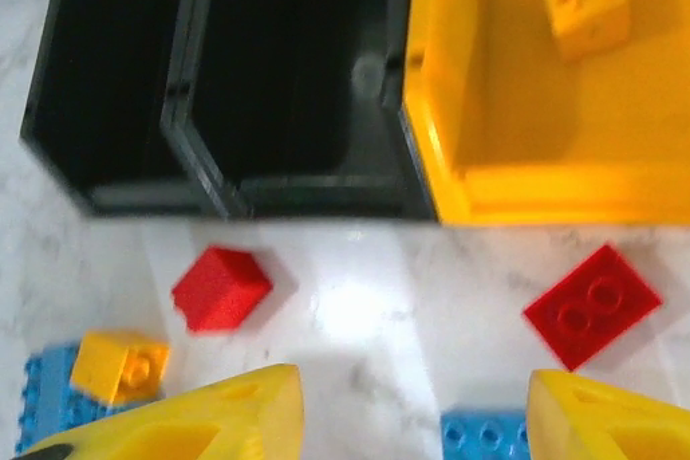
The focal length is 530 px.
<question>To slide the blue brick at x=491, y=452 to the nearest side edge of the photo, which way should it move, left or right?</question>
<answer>Right</answer>
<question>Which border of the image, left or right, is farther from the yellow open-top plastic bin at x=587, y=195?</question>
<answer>Left</answer>
